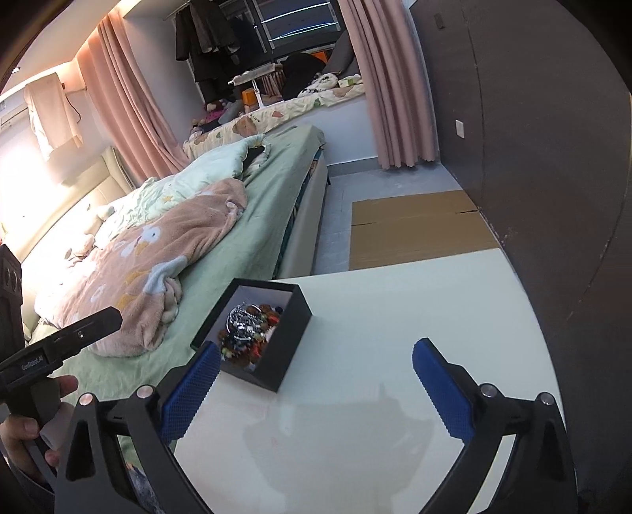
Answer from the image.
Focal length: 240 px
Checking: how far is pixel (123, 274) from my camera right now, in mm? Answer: 435 millimeters
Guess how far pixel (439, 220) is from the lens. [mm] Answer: 1063 millimeters
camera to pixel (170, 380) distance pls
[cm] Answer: 7.3 centimeters
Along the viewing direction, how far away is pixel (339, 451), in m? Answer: 0.185 meters
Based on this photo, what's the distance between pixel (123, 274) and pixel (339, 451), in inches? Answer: 21.9 inches
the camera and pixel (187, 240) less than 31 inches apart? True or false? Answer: True
